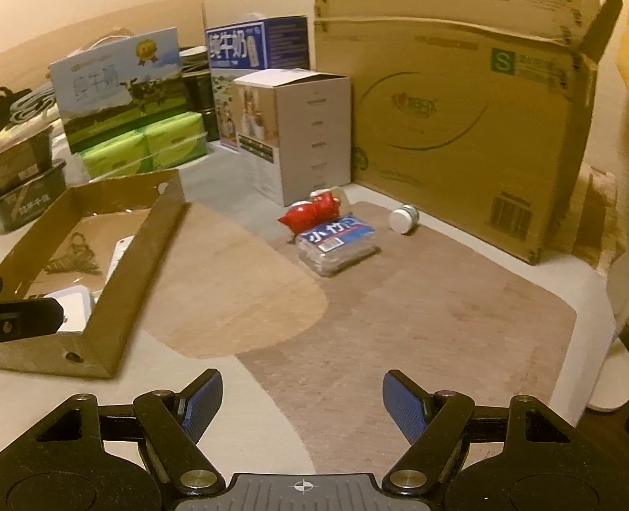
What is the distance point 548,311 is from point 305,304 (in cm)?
26.9

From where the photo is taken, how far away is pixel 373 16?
40.1 cm

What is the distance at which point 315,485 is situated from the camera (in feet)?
0.174

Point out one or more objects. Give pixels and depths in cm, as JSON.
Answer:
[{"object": "blue-labelled packet", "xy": [335, 242], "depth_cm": 39.2}, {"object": "red pouch", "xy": [311, 211], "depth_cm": 41.7}, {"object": "small white jar", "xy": [404, 219], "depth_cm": 44.2}, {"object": "counter", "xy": [423, 304], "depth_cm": 35.2}]

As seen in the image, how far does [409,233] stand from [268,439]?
1.030ft

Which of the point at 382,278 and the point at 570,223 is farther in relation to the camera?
the point at 570,223

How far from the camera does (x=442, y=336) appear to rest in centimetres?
31.7

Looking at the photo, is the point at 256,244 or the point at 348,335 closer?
the point at 348,335

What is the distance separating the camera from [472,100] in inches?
14.24

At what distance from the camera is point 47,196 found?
1.874 ft

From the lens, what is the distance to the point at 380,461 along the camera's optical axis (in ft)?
0.741

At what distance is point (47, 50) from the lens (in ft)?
3.559

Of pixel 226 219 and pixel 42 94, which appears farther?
pixel 42 94

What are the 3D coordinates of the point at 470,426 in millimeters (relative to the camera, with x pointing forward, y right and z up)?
(78, 41, -43)

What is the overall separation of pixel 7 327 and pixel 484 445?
291mm

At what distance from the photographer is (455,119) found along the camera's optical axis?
391 millimetres

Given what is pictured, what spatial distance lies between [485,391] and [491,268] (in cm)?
17.6

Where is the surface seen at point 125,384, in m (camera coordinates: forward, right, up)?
(0.279, -0.173, -0.115)
